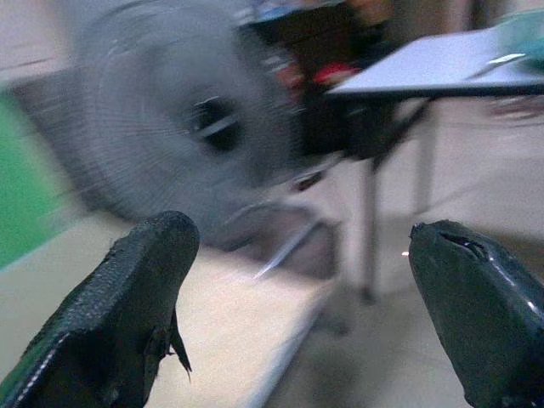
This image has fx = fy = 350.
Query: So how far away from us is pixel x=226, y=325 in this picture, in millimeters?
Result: About 263 mm
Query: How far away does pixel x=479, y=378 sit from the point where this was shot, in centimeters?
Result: About 7.1 cm
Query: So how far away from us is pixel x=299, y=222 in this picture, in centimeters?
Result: About 77.9 cm
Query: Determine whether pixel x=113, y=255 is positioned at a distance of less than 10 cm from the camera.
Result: Yes
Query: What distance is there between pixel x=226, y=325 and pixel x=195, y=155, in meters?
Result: About 0.379 m
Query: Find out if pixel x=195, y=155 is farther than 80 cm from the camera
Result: No
